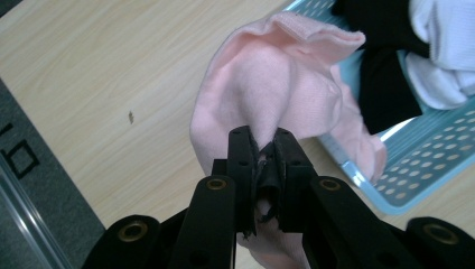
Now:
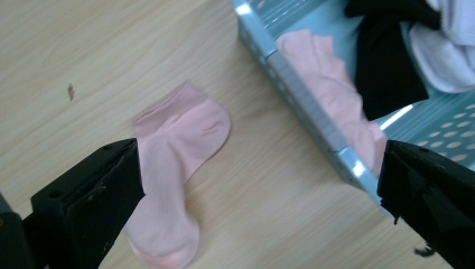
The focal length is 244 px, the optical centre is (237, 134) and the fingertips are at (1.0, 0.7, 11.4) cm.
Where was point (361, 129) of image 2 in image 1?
[363, 143]
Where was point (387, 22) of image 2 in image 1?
[384, 54]
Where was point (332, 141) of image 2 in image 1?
[337, 157]
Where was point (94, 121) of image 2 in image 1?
[150, 139]
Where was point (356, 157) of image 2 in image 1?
[356, 168]
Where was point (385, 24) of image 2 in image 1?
[383, 55]
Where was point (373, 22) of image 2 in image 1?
[372, 55]
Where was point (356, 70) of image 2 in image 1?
[360, 92]
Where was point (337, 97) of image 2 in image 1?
[343, 118]
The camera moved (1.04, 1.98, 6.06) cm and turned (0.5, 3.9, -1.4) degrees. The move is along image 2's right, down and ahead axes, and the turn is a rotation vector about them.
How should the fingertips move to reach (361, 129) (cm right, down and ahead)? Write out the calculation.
Match in image 1: (363, 143)
Lens distortion: small, but there's too little parallax to triangulate reliably
Depth by eye ≈ 22.2 cm
Right of the camera = (x - centre x) × depth / focal length = (361 - 237) × 22.2 / 244 = 11.3 cm
Down from the camera = (y - centre y) × depth / focal length = (129 - 134) × 22.2 / 244 = -0.5 cm
Offset = (right, down, depth) - fingertips = (11.3, -0.5, 22.2) - (1.0, 0.7, 11.4) = (10.3, -1.2, 10.8) cm
If I closed now, would that point be between the fingertips? no
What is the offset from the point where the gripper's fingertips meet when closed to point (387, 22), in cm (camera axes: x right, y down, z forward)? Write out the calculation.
Match in image 1: (384, 54)
Lens distortion: small
Without the rotation = (384, 54) rotated by (-0.5, -3.9, 1.4) degrees = (364, 63)
Disparity in y = 63 - 22 = 41 px
Pixels from centre = 63 - 134 = -71 px
Depth = (focal length × move down - pixels from centre × move ahead) / disparity = (244 × 1.98 - (-71) × 6.06) / 41 = (483.12 - (-430.26)) / 41 = 913.38 / 41 = 22.3 cm
Right of the camera = (x - centre x) × depth / focal length = (387 - 237) × 22.3 / 244 = 13.7 cm
Down from the camera = (y - centre y) × depth / focal length = (22 - 134) × 22.3 / 244 = -10.2 cm
Offset = (right, down, depth) - fingertips = (13.7, -10.2, 22.3) - (1.0, 0.7, 11.4) = (12.7, -10.9, 10.9) cm
If I closed now, would that point be between the fingertips? no
